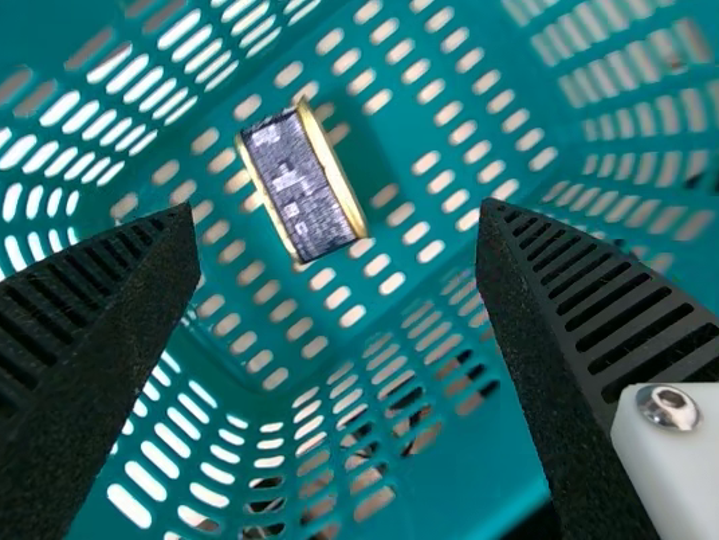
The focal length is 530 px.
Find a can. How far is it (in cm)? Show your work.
Pixel: (301, 180)
Endpoints: (269, 117), (334, 250)
Size in pixels = √((334 - 269)² + (250 - 117)²) = 148 px
Actual size ≈ 9.2 cm
Distance from the camera = focal length · actual size / size in pixels = 530 · 9.2 / 148 = 32.9 cm
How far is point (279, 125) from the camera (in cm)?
32.1
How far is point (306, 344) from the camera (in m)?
0.385
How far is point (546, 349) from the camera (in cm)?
9.1
